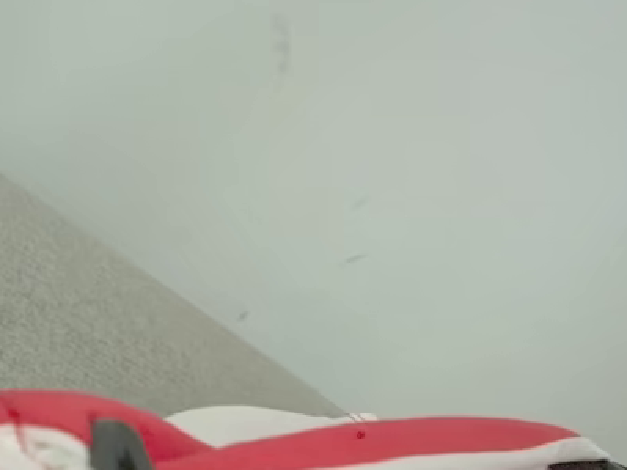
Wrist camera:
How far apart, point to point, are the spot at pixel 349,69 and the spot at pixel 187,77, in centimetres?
11.2 centimetres
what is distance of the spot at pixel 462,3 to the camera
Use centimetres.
59.4 centimetres
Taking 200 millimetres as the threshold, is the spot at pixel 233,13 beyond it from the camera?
yes
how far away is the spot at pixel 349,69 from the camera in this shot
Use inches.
23.5 inches
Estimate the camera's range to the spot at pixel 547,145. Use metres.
0.656 metres
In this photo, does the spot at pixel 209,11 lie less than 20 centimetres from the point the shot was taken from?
no
